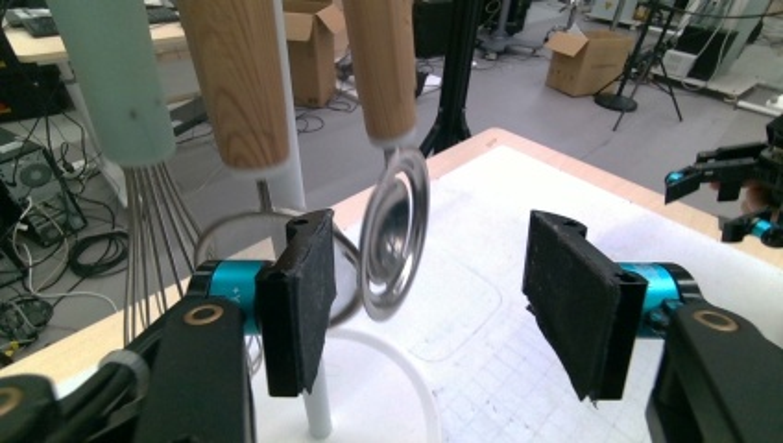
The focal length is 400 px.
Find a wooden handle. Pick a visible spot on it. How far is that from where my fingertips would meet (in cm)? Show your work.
Where the fingertips would meet: at (426, 247), depth ≈ 11.4 cm
Wooden handle: at (229, 26), depth ≈ 10.1 cm
Forward = object depth - fingertip depth = 10.1 - 11.4 = -1.3 cm
Right of the fingertips ≈ -5.1 cm
Down from the fingertips ≈ -5.7 cm
Straight-line distance = √(forward² + right² + down²) = √((-1.3)² + (-5.1)² + (-5.7)²) = 7.8 cm
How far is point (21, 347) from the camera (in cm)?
109.8
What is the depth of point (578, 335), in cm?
8.1
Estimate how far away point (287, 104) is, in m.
0.13
